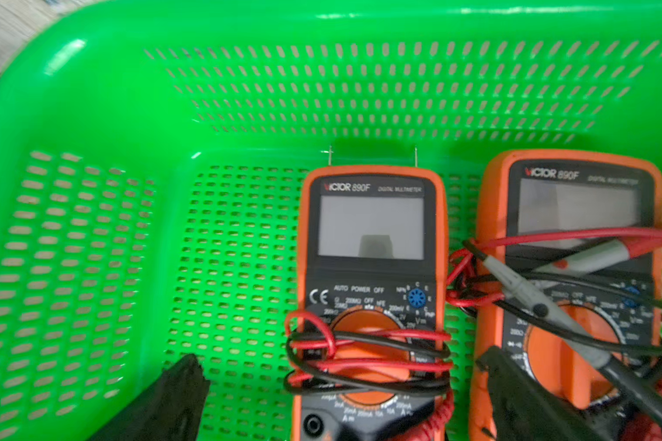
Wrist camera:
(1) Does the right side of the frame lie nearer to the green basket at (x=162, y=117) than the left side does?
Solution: No.
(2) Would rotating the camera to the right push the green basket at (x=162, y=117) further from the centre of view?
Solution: Yes.
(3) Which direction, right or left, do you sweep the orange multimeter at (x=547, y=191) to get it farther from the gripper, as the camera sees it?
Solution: Right.
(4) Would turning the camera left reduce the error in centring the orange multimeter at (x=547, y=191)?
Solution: No.
